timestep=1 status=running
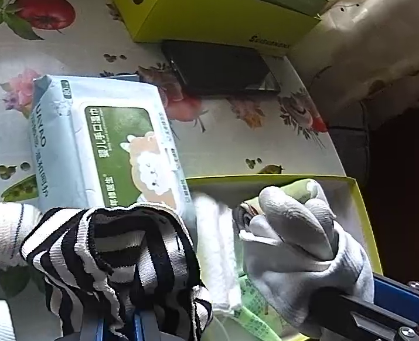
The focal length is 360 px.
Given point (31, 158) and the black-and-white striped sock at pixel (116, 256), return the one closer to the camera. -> That would be the black-and-white striped sock at pixel (116, 256).
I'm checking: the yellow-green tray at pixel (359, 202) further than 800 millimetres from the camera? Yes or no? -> No.
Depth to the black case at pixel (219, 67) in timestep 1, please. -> It's about 425 millimetres away.
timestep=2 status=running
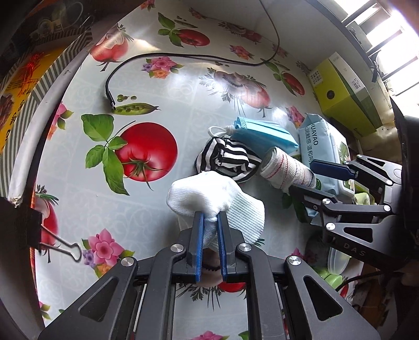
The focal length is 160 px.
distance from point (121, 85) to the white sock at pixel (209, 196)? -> Straight line: 181 millimetres.
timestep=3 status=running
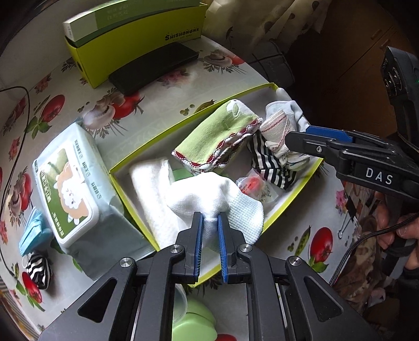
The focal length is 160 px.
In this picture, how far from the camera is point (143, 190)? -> Roughly 157 millimetres.
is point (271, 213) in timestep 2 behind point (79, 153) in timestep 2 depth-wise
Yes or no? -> Yes.
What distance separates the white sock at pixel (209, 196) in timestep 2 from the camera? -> The white sock at pixel (209, 196) in timestep 2 sits about 120 millimetres away.
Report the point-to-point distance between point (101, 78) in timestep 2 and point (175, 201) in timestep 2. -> Around 194 millimetres, point to point.
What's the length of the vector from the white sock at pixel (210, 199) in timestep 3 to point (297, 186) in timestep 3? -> The distance is about 145 millimetres.
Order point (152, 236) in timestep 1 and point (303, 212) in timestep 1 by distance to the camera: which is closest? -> Looks like point (152, 236) in timestep 1.
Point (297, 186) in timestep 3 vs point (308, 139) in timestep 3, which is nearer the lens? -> Point (308, 139) in timestep 3 sits closer.
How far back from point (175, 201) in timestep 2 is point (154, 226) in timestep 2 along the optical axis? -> That's about 25 millimetres.
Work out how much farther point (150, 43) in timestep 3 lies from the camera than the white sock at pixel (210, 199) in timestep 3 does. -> Approximately 93 millimetres.
